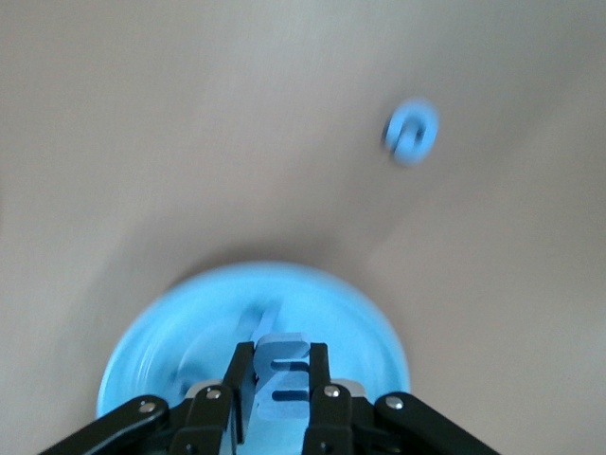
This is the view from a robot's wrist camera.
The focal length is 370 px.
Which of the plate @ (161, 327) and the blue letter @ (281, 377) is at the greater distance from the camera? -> the plate
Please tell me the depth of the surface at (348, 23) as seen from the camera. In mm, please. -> 220 millimetres
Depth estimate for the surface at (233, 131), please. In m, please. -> 0.225 metres
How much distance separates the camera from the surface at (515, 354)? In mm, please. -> 284 millimetres
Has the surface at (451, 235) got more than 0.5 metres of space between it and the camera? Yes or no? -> no
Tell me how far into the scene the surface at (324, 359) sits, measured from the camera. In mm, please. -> 141 millimetres
